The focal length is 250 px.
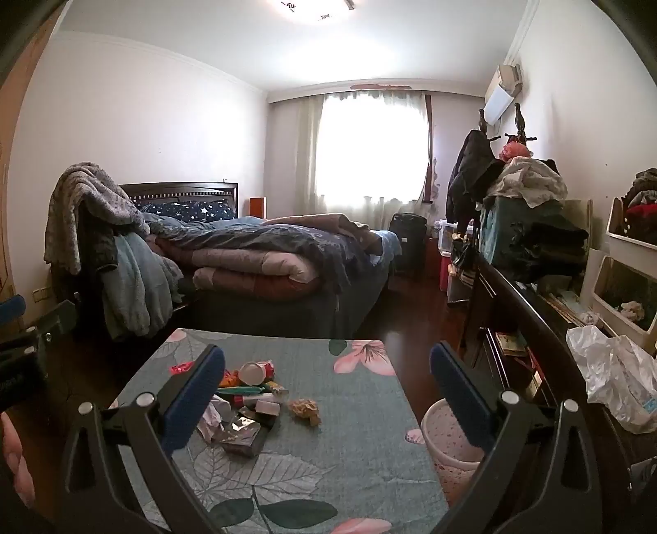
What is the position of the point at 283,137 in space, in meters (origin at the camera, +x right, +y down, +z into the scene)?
(-0.692, -2.034, 3.379)

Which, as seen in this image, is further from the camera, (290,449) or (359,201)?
(359,201)

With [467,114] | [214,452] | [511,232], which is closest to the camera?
[214,452]

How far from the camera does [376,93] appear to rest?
2763mm

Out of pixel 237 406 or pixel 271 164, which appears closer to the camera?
pixel 237 406

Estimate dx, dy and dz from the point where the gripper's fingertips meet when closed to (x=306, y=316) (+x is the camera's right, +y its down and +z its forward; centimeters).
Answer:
(-7.5, 10.4, 68.8)

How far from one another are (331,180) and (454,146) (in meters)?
1.722

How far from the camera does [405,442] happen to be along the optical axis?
0.322m

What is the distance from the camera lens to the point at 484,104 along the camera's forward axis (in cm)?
229.2

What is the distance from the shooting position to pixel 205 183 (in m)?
2.569

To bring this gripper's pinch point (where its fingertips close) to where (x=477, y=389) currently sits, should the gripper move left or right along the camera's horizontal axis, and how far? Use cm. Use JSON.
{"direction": "right", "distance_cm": 4.8}

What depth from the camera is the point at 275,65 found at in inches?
89.47

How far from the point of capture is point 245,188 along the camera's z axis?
3270 millimetres

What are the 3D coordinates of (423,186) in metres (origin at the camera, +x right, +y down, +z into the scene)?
(1.176, -1.084, 2.896)

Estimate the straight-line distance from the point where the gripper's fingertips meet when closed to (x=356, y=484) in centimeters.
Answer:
28.1

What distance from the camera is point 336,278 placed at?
0.815 metres

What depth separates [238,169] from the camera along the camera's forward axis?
305.4cm

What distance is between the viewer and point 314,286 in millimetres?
824

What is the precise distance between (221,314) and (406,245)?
93.69 inches

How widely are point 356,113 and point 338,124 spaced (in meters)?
0.286

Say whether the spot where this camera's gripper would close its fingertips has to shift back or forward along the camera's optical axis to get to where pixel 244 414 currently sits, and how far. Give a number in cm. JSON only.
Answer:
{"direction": "forward", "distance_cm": 21.7}

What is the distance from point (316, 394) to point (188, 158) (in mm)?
2802

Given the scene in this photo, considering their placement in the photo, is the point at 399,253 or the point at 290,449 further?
the point at 399,253

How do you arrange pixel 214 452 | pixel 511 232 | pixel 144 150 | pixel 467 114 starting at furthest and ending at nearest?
pixel 467 114, pixel 144 150, pixel 511 232, pixel 214 452

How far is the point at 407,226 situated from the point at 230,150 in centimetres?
242.3

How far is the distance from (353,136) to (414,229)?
1501 mm

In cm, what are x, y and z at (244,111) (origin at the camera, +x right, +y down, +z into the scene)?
(-118.9, -225.4, 285.2)
